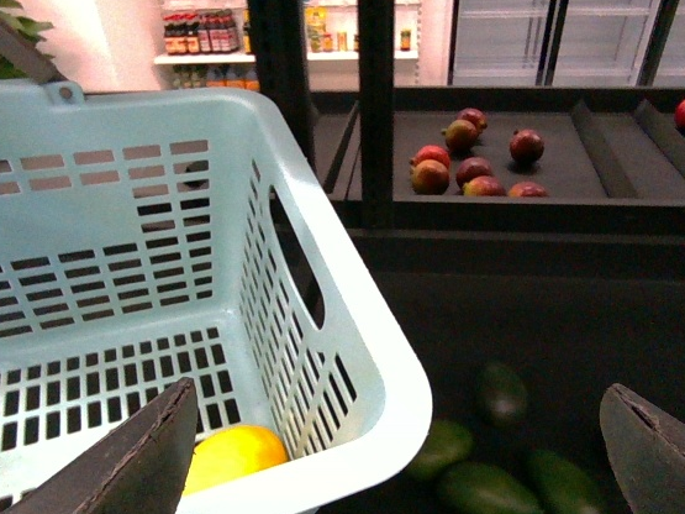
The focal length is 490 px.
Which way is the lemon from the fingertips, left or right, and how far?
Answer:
Approximately 78 millimetres left.
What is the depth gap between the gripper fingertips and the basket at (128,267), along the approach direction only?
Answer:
284 millimetres.
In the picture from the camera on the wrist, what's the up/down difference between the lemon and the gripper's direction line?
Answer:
Estimate: 158 millimetres down.
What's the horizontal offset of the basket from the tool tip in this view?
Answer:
My estimate is 199 millimetres left.
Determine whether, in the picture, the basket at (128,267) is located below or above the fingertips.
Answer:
The basket at (128,267) appears above the fingertips in the picture.
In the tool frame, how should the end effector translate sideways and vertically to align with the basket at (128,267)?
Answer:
Shift 199 millimetres left and 118 millimetres down.
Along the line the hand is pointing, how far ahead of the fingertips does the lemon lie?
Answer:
Around 127 millimetres forward.
